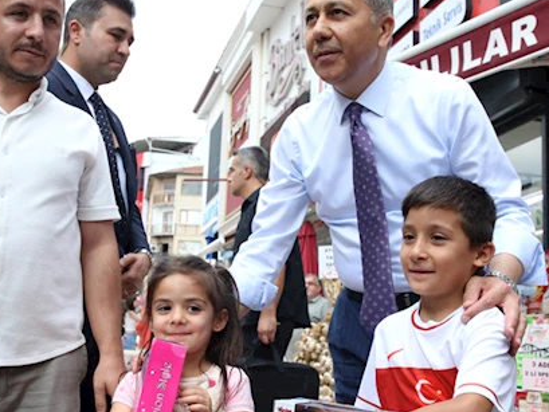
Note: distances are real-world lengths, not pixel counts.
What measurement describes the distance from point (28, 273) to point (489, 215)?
114 centimetres

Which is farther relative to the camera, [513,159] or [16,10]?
[513,159]

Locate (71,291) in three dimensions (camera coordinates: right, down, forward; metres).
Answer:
(-0.54, 0.23, 2.03)

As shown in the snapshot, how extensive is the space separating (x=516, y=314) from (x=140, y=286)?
1.32 meters

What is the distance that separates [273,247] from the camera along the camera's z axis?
240 centimetres

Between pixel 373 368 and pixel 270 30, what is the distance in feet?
51.3

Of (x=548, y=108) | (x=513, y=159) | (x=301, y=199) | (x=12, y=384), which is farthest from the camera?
(x=513, y=159)

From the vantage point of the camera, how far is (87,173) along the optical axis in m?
2.15

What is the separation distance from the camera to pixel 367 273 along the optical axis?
209cm

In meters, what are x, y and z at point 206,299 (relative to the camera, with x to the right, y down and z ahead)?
(-0.19, 0.26, 2.09)

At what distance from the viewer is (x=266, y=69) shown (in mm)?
17204

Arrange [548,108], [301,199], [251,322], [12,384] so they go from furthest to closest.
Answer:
[548,108] > [251,322] > [301,199] > [12,384]

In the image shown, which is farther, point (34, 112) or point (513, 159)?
point (513, 159)

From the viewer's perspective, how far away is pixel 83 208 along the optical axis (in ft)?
7.08

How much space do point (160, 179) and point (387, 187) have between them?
2007 inches

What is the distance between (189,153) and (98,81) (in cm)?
5536

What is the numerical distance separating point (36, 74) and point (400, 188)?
1029mm

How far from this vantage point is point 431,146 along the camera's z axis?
213cm

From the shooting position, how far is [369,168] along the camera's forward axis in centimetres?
212

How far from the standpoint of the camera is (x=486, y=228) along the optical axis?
5.93 feet

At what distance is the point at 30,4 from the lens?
2.03 m

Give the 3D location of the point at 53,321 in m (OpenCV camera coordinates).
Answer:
(-0.57, 0.30, 1.96)

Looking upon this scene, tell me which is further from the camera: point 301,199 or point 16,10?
point 301,199
